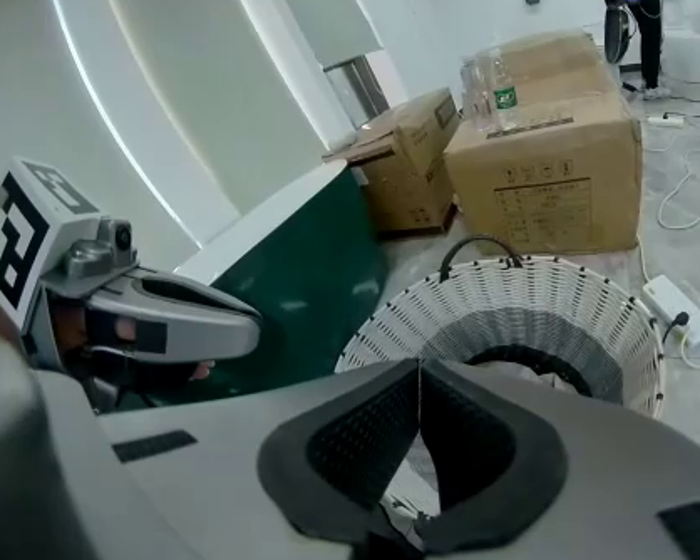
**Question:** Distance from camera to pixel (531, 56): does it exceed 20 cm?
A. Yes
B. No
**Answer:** A. Yes

